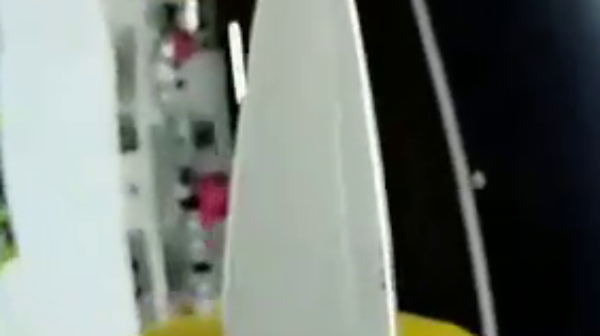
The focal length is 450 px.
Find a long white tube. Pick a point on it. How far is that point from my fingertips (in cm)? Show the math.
Where the fingertips would meet: at (351, 302), depth ≈ 12.8 cm
Long white tube: at (301, 228), depth ≈ 7.5 cm
Forward = object depth - fingertip depth = 7.5 - 12.8 = -5.3 cm
Right of the fingertips ≈ -1.3 cm
Down from the fingertips ≈ -3.7 cm
Distance = √(forward² + right² + down²) = √((-5.3)² + (-1.3)² + (-3.7)²) = 6.6 cm
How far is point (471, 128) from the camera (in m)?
2.877
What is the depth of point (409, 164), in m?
3.529
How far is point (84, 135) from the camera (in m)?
0.540
